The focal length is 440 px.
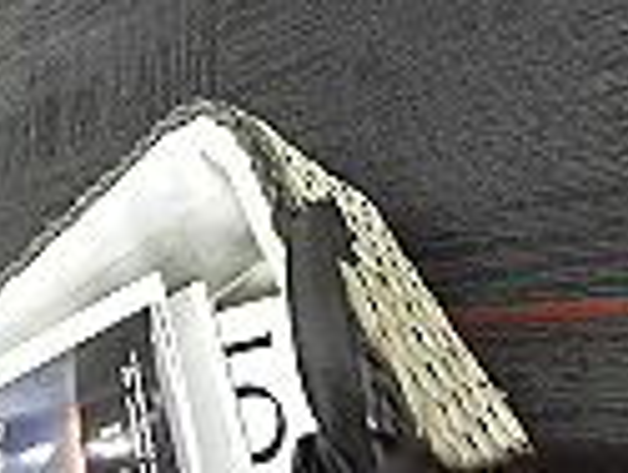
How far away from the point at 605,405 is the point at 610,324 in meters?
0.045

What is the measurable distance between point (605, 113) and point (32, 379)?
1.165 feet

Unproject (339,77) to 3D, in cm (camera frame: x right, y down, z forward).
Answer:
(2.0, -13.2, 36.9)

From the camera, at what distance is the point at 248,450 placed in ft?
0.589

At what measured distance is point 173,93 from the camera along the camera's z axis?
17.54 inches

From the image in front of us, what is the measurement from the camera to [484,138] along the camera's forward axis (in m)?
0.313

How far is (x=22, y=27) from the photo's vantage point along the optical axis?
59.5 cm

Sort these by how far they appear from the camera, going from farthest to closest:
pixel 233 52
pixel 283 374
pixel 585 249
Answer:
pixel 233 52
pixel 585 249
pixel 283 374

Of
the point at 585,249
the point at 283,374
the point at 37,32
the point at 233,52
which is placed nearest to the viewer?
the point at 283,374

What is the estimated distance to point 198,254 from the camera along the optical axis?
0.283 metres

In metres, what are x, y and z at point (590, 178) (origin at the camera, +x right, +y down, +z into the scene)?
(0.168, -0.035, 0.284)

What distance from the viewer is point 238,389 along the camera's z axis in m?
0.190

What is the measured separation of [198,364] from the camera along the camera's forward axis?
0.615ft

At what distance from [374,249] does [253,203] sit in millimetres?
96

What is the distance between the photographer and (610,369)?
0.261 m

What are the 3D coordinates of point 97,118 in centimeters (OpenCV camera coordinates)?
(-25.1, -13.7, 48.9)

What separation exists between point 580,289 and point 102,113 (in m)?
0.486

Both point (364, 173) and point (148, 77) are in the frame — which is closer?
point (364, 173)

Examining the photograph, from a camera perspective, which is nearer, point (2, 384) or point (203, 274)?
point (2, 384)

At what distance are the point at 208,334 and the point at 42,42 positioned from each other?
0.583 m

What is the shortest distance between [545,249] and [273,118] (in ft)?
0.773

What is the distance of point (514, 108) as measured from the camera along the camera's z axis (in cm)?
30.9

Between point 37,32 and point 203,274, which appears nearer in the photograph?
point 203,274
